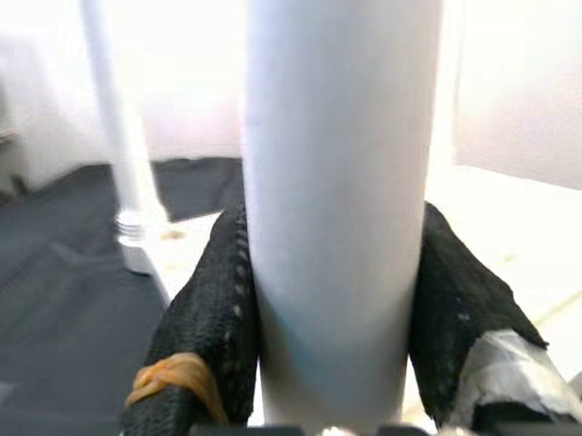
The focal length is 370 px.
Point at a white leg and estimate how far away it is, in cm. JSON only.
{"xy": [342, 72], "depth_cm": 5.4}
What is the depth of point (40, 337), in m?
0.282
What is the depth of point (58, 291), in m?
0.334
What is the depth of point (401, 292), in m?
0.065
